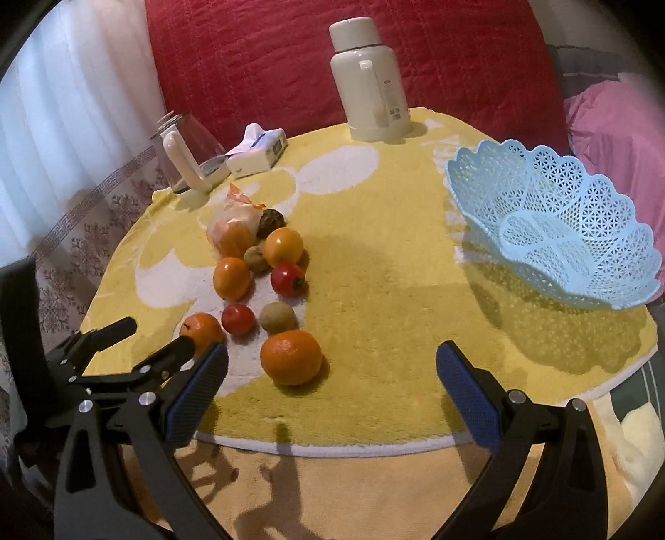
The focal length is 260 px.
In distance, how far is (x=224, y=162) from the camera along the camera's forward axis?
49.7 centimetres

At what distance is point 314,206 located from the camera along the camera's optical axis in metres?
0.312

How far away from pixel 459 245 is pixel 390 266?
0.065 meters

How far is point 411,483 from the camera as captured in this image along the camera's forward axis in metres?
0.094

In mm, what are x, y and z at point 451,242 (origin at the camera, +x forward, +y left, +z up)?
(207, -108, 26)

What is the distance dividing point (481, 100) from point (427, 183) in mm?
806

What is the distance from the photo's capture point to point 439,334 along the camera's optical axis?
0.155m

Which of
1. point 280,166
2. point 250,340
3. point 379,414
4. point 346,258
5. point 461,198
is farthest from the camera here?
point 280,166

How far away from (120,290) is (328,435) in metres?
0.430

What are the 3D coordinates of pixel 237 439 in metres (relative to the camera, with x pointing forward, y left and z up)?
(0.136, 0.062, -0.112)

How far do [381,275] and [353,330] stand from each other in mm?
54

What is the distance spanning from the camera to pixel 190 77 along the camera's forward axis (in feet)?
2.468

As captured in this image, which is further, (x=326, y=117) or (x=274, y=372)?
(x=326, y=117)

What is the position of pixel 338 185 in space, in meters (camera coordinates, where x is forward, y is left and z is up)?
(0.330, -0.012, 0.116)

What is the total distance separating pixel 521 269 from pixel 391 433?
114 millimetres

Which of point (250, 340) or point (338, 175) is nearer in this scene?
point (250, 340)

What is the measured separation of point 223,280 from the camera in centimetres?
22.0

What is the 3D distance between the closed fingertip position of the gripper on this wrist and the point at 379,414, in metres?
0.054

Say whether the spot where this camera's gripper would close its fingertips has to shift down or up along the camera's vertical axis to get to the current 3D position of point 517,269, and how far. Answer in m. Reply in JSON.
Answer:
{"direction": "up", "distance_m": 0.038}

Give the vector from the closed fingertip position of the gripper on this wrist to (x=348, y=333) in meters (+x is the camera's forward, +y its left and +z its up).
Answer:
(0.049, -0.012, -0.007)

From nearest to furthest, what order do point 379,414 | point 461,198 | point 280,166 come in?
point 379,414 → point 461,198 → point 280,166

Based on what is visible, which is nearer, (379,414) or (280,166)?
(379,414)

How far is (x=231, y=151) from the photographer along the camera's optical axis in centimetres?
46.5

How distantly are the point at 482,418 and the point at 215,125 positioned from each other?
1.193 meters

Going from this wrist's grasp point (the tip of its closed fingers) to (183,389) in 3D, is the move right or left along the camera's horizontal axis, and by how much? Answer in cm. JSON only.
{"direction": "left", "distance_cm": 5.2}

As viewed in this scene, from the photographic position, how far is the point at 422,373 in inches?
5.54

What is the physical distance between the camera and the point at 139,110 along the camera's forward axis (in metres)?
0.674
